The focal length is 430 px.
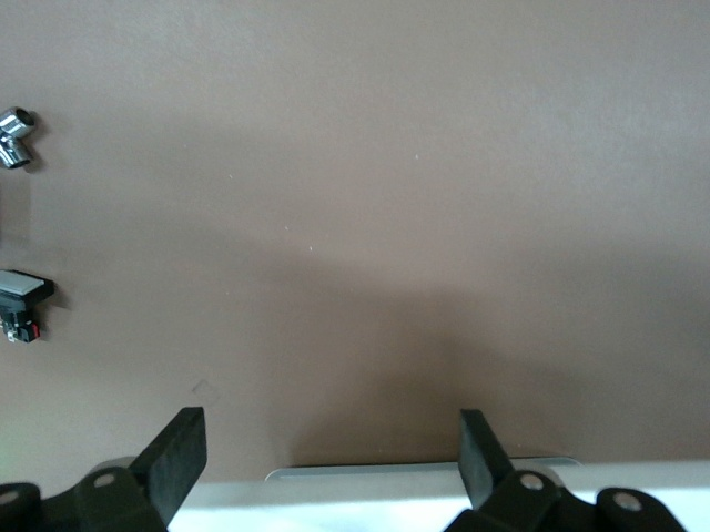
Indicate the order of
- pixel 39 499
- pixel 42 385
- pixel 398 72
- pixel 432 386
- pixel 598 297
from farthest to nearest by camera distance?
pixel 42 385 → pixel 432 386 → pixel 598 297 → pixel 398 72 → pixel 39 499

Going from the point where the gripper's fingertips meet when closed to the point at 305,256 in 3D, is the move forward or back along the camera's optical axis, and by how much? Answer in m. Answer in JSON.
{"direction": "forward", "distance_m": 0.189}

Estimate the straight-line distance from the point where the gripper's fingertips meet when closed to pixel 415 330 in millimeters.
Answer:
206

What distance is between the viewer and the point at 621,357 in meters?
0.349

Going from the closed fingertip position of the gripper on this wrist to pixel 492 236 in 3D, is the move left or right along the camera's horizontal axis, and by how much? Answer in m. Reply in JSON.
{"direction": "right", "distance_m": 0.114}

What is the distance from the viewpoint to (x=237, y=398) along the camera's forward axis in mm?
400

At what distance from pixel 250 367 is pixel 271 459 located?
0.329 feet

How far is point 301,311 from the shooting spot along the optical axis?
0.368 meters

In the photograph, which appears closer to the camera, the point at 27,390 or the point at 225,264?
the point at 225,264

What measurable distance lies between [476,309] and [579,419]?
13.7cm

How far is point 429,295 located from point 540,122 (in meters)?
0.153

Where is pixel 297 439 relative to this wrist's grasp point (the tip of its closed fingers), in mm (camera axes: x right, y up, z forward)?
(-47, -98, 241)

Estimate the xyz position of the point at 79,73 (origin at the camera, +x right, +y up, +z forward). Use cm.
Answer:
(-21.7, 15.3, 33.1)

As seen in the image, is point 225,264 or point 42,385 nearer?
point 225,264

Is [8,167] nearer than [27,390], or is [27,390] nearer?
[8,167]

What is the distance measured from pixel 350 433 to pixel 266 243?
0.192 m

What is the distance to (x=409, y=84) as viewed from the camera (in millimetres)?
309

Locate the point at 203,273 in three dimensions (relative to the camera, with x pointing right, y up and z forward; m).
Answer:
(-0.133, -0.002, 0.367)

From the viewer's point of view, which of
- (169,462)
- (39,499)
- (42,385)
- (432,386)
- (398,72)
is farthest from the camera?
(42,385)

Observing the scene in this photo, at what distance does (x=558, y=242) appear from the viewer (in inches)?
12.93

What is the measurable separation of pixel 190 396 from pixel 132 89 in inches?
10.64

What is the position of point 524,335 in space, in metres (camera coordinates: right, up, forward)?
(0.136, -0.053, 0.353)

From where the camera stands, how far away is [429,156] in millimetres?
321

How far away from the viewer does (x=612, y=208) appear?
31.8 cm

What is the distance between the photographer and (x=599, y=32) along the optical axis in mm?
287

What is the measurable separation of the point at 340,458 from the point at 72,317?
281mm

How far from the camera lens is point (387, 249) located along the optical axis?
0.344m
